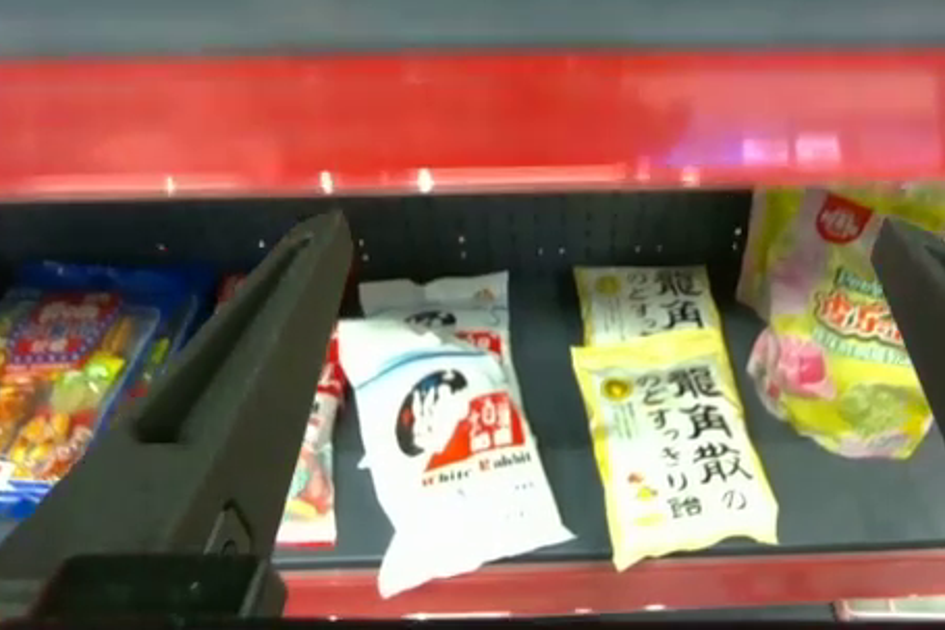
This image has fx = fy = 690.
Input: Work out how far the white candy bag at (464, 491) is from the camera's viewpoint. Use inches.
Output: Maybe 19.0 inches.
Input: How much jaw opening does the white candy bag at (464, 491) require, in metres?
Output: Roughly 0.119 metres.
